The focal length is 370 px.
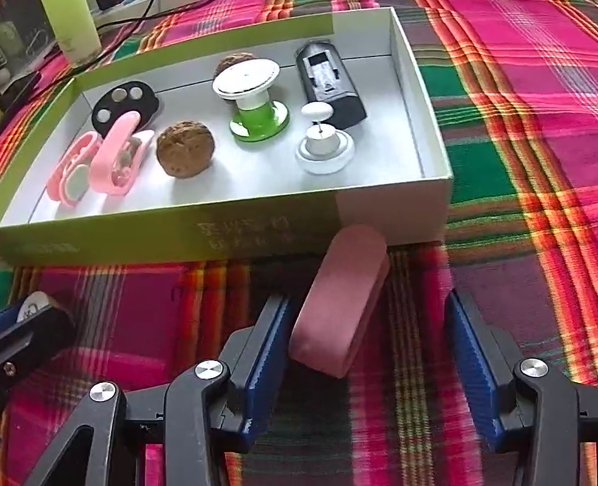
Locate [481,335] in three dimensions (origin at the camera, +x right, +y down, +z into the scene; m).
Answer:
(0.046, 0.025, 0.087)

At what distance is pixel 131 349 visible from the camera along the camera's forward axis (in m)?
0.139

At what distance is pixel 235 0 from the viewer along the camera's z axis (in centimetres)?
34.0

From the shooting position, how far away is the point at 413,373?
0.113 meters

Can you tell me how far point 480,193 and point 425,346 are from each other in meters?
0.071

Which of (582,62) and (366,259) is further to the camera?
(582,62)

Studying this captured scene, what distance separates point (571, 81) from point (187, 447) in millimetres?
262

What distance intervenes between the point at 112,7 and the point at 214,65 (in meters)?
0.328

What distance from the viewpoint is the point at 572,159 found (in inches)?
5.55

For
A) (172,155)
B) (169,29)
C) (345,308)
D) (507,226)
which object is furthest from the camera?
(169,29)

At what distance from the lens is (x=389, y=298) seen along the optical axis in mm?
129

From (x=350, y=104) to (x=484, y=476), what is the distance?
16.3cm

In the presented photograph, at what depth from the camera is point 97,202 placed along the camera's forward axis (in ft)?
0.624

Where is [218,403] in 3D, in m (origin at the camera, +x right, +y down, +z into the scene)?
(-0.020, 0.036, 0.079)

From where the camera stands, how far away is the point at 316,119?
14.3cm

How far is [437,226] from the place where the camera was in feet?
0.415

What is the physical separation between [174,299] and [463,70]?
0.202m

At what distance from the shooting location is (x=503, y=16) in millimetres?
233

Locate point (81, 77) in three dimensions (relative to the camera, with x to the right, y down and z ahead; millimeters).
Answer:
(-173, -117, 231)

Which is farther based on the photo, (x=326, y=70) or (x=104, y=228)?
(x=326, y=70)

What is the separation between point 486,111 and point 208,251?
0.492 ft

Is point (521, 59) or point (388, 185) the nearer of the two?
point (388, 185)

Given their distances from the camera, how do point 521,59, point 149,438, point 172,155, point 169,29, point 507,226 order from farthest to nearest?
point 169,29, point 521,59, point 172,155, point 507,226, point 149,438
